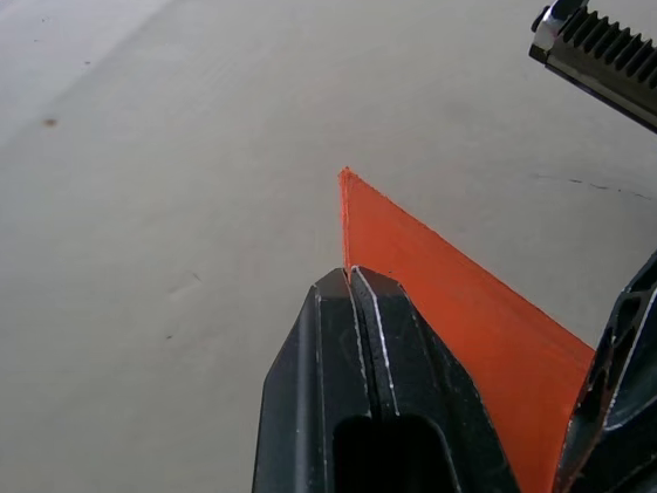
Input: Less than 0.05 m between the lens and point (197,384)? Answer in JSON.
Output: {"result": false}
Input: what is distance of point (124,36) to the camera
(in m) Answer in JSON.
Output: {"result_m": 0.159}
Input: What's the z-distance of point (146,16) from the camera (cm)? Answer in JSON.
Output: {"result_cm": 16.5}
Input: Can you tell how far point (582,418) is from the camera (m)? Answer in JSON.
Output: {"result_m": 0.075}
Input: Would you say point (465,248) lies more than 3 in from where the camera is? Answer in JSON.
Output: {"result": true}
